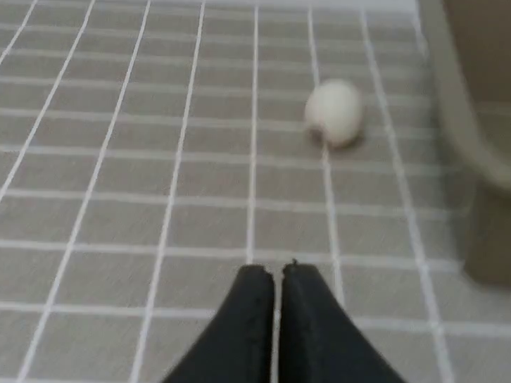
> How much is the width of the ball at (333, 111) in centimetres? Round it. Return JSON.
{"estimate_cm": 4}
> Is it the box at (455, 102) or the ball at (333, 111) that's farther from the camera? Return JSON.
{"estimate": "ball"}
